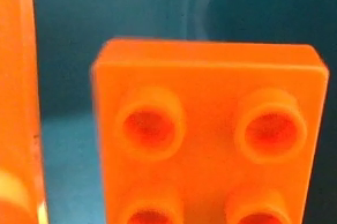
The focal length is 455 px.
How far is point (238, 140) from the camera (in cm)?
6.5
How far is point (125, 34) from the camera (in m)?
0.125
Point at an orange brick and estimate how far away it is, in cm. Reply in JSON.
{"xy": [210, 199], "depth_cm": 7.3}
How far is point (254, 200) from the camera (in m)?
0.069
